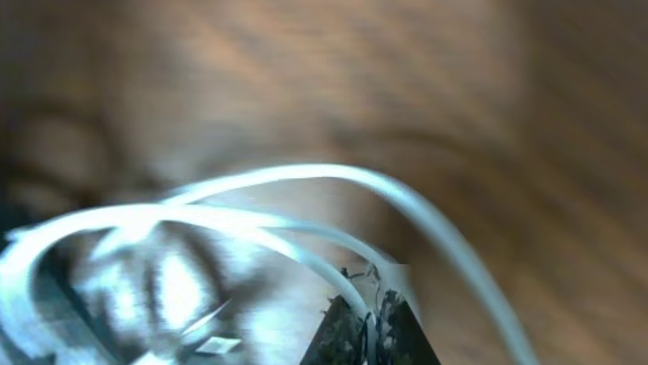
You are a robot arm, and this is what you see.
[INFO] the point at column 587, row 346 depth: 129 millimeters.
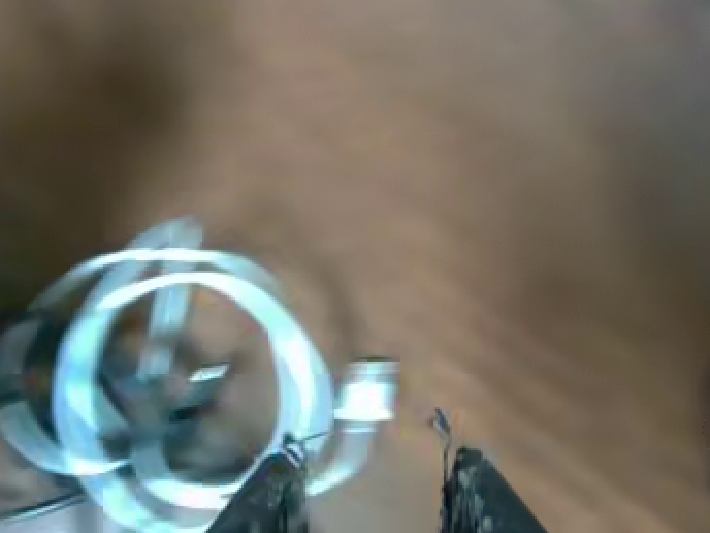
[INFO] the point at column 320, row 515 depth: 261 millimeters.
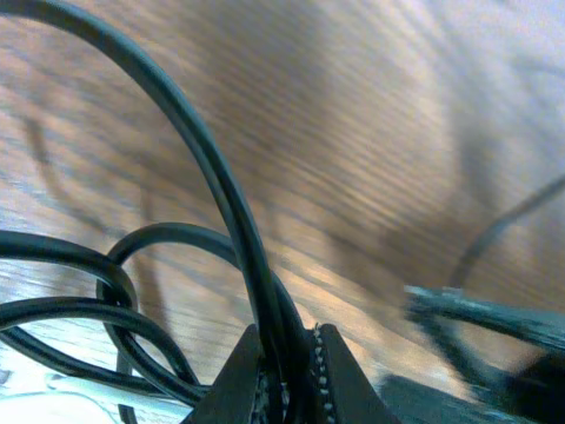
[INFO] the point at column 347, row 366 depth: 71 millimeters.
